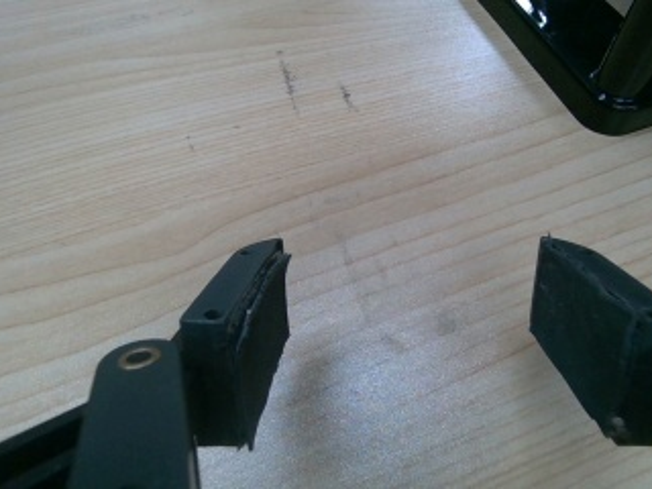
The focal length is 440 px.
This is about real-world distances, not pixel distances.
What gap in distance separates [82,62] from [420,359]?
0.641ft

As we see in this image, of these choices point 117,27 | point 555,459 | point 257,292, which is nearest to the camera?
point 257,292

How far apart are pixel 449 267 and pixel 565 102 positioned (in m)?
0.09

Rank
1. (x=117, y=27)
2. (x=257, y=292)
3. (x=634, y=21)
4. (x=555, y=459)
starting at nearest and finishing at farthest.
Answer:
(x=257, y=292) < (x=555, y=459) < (x=634, y=21) < (x=117, y=27)

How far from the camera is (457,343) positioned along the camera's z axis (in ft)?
0.40

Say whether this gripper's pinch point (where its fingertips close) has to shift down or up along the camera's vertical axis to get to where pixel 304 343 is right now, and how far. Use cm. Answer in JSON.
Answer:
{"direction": "down", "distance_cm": 2.1}

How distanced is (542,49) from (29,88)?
215mm

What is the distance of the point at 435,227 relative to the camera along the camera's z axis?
5.64 inches

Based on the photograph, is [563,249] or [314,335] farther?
[314,335]

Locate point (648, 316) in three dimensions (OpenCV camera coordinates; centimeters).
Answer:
(4.9, 1.1, 6.2)

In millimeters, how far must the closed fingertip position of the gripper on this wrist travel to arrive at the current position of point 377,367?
29

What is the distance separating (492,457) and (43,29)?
0.26m

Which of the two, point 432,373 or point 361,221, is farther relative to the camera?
point 361,221

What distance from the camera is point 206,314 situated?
0.235 ft

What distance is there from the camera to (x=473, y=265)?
0.441 ft

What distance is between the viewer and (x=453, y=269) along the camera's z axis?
0.441 feet

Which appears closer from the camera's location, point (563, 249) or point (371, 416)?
point (563, 249)

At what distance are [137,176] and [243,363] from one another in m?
0.12

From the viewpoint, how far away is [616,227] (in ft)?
0.44

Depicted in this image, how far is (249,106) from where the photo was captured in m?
0.18

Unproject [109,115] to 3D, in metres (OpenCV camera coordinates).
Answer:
(-0.087, -0.052, 0.187)

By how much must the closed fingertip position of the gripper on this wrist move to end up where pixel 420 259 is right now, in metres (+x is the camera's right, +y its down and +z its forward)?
(0.010, -0.003, 0.026)

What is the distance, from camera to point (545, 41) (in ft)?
0.55

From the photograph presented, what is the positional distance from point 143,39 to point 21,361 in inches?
5.86

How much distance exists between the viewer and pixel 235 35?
0.676 ft

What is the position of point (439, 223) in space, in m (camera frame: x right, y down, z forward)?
(0.038, -0.007, 0.144)

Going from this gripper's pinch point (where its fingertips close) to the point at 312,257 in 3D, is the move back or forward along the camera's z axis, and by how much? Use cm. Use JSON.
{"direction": "forward", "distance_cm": 3.0}
